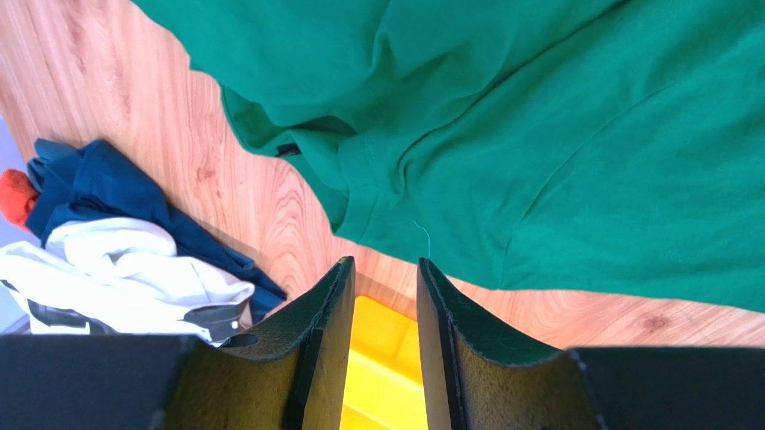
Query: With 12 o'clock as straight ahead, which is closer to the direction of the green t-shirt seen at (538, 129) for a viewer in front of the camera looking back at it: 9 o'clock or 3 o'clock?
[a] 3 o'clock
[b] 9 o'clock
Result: [b]
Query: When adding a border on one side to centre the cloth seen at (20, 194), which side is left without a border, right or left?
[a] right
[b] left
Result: [a]
